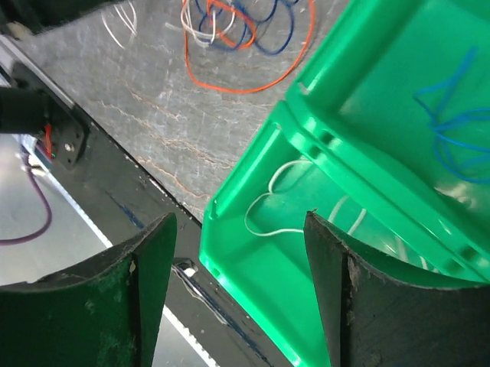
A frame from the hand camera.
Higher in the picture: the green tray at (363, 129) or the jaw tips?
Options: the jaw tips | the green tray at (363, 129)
the green tray at (363, 129)
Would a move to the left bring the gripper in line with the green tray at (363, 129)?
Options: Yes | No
No
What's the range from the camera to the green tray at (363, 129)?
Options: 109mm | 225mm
225mm
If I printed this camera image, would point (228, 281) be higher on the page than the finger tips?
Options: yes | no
no
